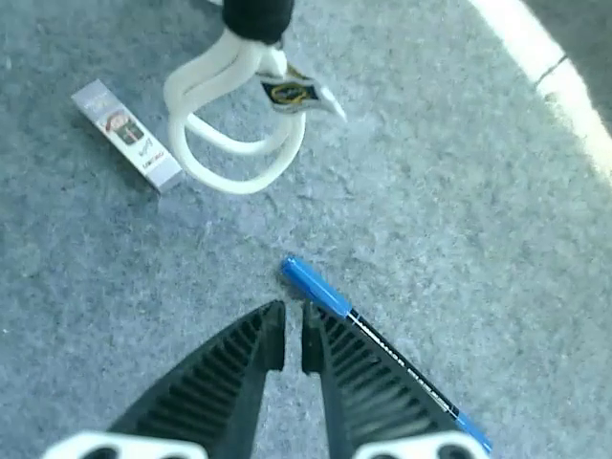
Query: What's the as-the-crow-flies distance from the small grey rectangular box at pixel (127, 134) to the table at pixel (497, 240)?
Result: 20.4 cm
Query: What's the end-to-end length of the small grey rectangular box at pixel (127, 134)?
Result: 6.1 cm
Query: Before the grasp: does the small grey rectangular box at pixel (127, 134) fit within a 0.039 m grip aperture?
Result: yes
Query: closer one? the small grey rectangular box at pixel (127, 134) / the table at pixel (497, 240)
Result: the small grey rectangular box
